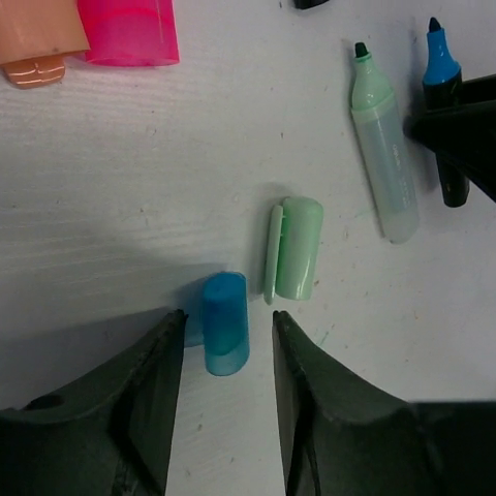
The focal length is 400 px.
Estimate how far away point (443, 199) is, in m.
0.233
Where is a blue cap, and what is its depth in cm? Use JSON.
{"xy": [225, 300], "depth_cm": 14.0}
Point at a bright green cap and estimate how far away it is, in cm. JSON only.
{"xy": [297, 219], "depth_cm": 15.6}
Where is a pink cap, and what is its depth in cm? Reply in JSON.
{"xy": [131, 33], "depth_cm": 10.6}
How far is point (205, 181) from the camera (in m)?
0.146
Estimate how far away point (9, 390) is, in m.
0.120
